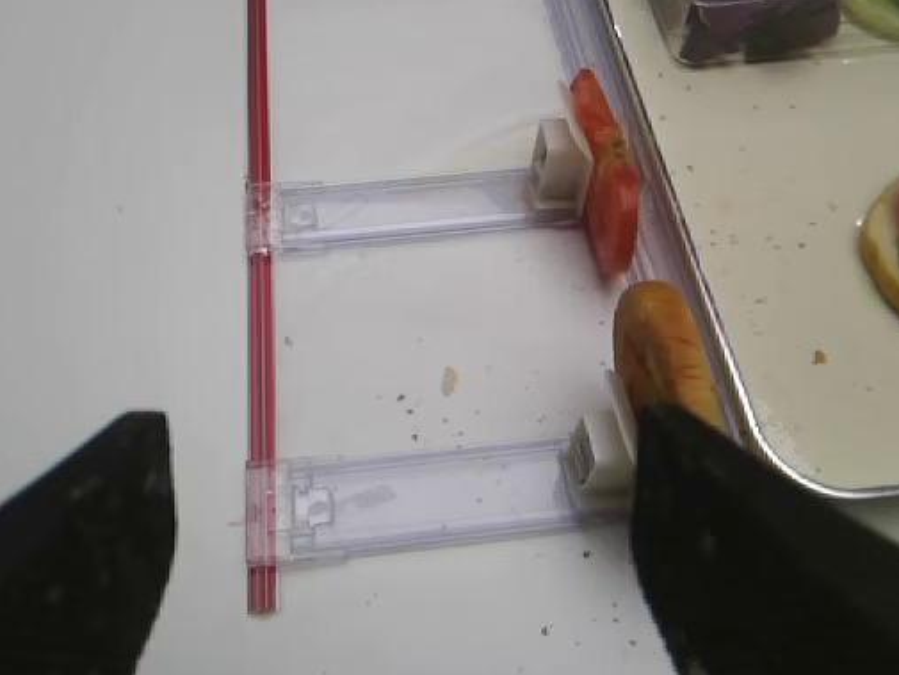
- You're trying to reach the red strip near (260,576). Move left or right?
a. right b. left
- b.
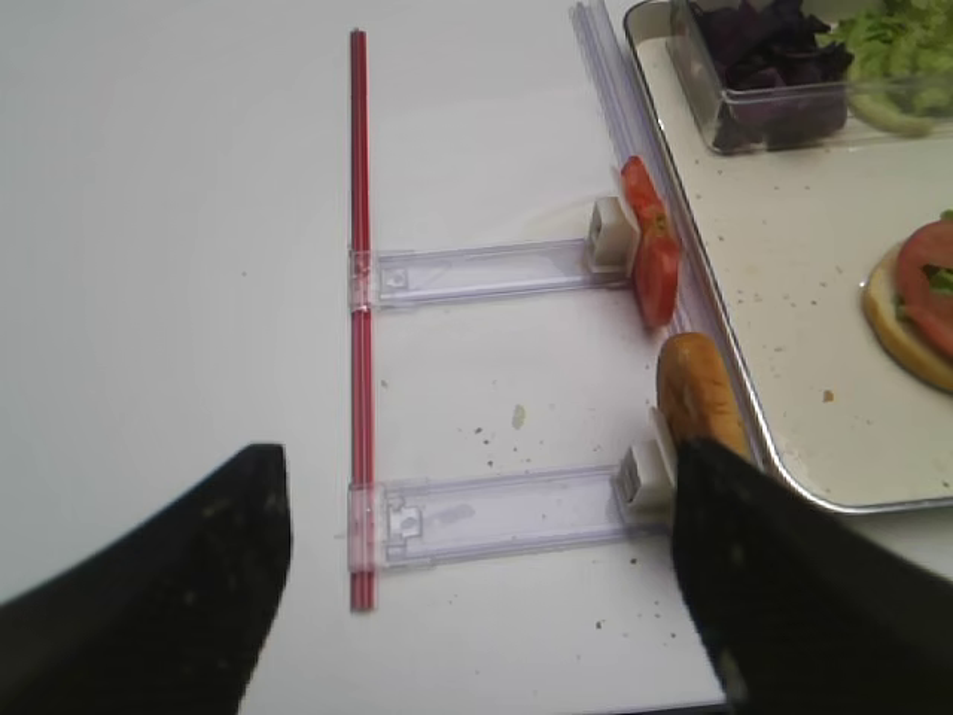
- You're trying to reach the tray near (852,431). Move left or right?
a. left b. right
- b.
